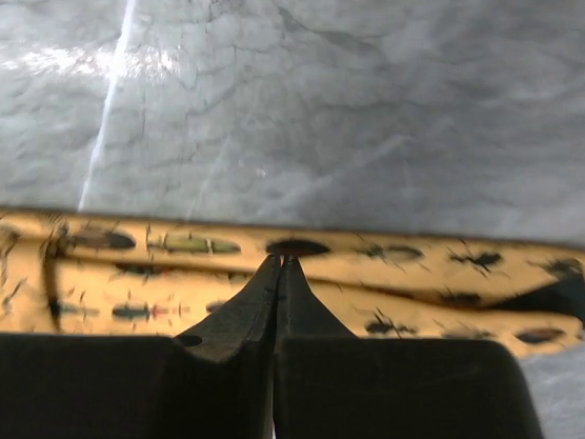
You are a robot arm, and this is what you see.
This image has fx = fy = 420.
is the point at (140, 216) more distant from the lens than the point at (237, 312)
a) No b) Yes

b

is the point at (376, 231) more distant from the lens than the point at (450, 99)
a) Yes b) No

a

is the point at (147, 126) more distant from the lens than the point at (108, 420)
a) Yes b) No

a

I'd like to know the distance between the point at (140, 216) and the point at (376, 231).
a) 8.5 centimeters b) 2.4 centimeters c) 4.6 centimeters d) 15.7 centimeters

a

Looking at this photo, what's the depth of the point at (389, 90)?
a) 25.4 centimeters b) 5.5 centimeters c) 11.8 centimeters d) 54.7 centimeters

c

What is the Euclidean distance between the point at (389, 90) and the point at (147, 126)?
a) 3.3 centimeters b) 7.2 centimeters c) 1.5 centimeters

b

